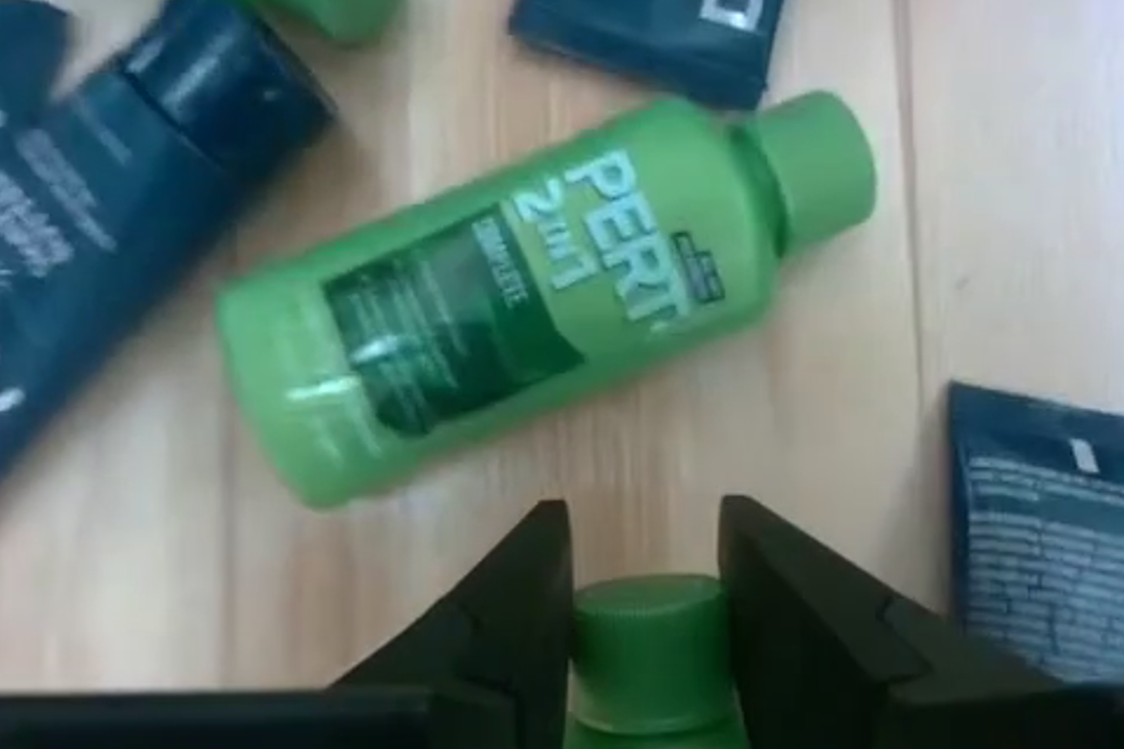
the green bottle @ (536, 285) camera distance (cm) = 10.7
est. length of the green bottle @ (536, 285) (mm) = 98
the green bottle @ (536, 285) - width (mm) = 34
